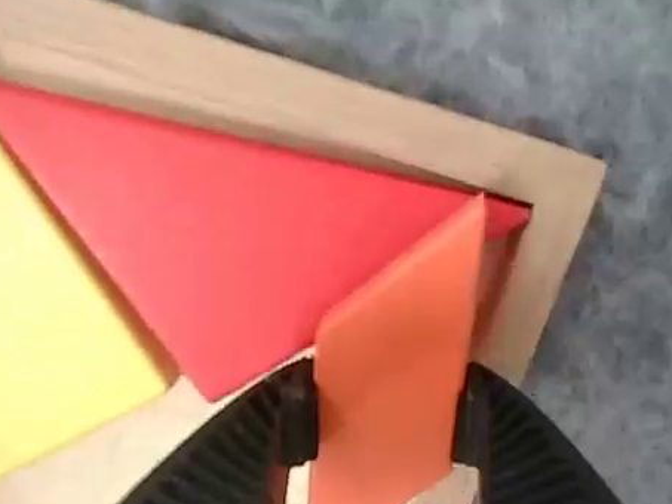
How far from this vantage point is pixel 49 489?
0.146 metres

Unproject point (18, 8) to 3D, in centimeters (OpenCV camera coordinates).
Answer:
(-5.2, -4.0, 11.5)

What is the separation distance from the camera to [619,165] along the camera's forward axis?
0.122m

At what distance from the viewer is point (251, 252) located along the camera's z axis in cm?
12.1

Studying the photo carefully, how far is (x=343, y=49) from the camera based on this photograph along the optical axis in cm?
12.0

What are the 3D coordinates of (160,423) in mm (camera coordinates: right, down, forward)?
(-36, 35, 139)

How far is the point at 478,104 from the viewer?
0.396 feet

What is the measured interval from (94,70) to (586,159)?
8.5cm

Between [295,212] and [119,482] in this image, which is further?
[119,482]

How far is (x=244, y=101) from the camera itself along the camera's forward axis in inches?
4.55

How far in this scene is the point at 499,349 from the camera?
0.123m

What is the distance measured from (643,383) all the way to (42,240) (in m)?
0.118

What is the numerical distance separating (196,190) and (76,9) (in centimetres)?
3.4

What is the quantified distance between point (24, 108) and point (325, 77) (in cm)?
5.0

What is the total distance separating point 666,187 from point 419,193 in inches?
1.87

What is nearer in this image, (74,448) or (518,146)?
(518,146)

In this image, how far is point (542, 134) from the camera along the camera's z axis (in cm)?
12.1

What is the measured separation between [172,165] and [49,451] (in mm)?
62

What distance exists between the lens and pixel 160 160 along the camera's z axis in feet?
0.387

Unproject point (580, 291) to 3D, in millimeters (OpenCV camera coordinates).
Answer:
(48, 8, 129)

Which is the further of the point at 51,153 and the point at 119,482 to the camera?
the point at 119,482
